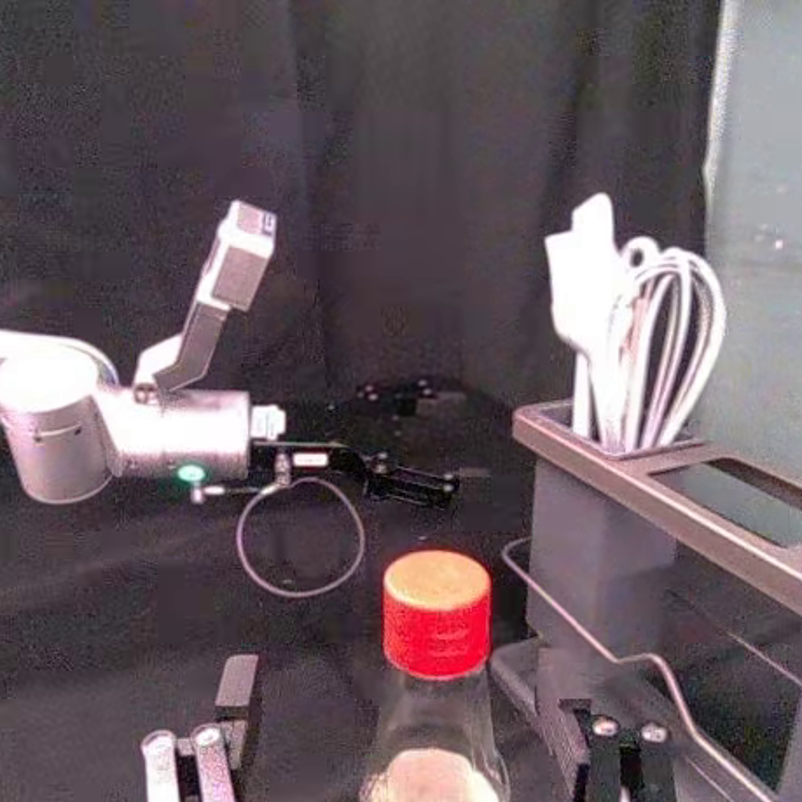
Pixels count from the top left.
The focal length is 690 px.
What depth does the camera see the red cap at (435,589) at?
0.181 metres
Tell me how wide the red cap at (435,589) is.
0.028 metres
